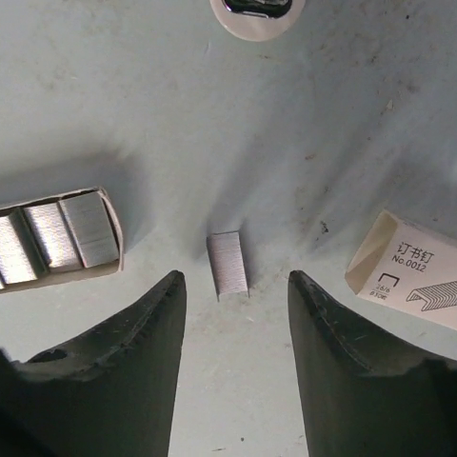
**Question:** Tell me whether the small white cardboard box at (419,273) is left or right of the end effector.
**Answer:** Right.

